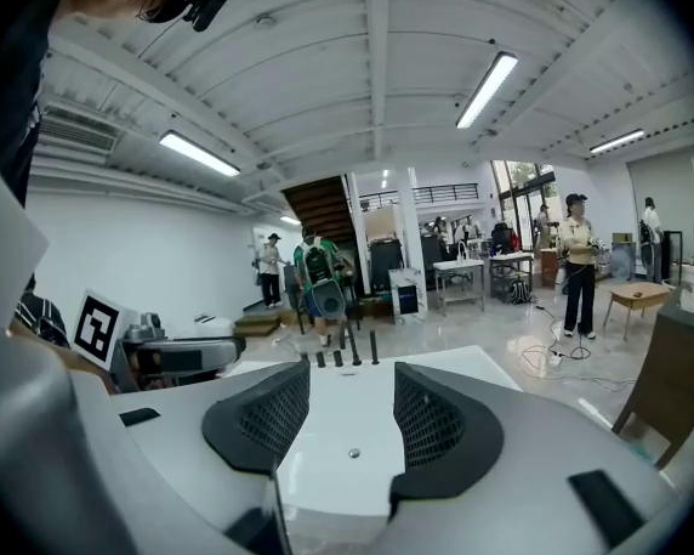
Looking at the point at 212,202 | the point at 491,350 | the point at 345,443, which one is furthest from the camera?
the point at 212,202

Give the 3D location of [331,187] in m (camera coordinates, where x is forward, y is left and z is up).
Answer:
(3.638, 0.318, 1.896)

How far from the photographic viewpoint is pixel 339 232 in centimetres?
483.2

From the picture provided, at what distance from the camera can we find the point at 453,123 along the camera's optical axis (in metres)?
2.001

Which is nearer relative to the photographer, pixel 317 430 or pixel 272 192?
pixel 317 430

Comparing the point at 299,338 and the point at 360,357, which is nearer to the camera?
the point at 360,357

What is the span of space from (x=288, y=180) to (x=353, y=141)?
4.393 ft

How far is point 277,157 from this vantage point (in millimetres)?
2563

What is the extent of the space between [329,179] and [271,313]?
3.082 meters

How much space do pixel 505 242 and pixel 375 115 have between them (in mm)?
4045

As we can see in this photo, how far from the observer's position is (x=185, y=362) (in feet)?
0.430

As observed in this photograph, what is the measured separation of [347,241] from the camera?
16.589 ft

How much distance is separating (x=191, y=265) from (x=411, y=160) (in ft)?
14.078

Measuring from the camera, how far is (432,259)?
3.241 meters

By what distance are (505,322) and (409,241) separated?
189.8 centimetres

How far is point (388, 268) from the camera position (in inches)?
130.12

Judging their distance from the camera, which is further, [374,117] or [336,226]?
[336,226]

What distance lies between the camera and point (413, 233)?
9.586 feet

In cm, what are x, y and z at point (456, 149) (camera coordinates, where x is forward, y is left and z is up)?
(268.7, -202.4, 234.5)

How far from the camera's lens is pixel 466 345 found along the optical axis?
1822 millimetres

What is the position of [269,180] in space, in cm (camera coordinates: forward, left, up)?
(320.7, 151.2, 191.0)

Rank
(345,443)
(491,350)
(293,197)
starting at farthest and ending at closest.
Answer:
(293,197), (491,350), (345,443)

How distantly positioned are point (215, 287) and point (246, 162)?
2.377 meters
